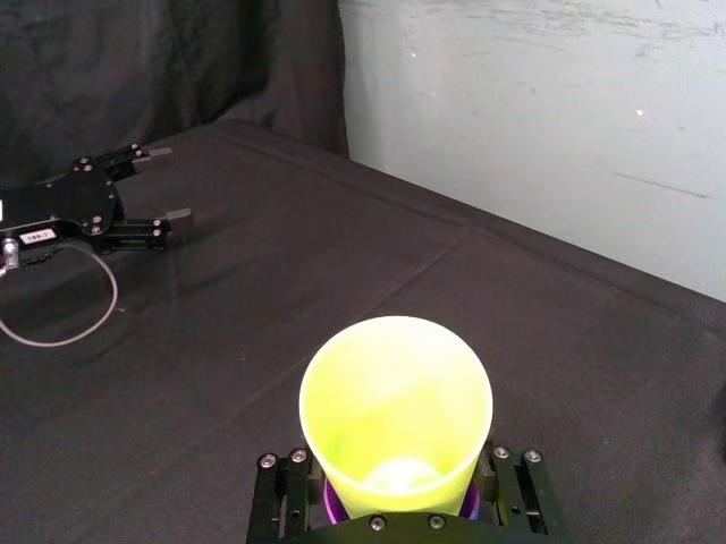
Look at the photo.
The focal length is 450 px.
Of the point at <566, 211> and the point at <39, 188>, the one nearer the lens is the point at <39, 188>.
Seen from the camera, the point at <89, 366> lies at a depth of 37.7 cm.
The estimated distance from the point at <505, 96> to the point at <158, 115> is 58.0 cm.
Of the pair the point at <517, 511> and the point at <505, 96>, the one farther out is the point at <505, 96>.
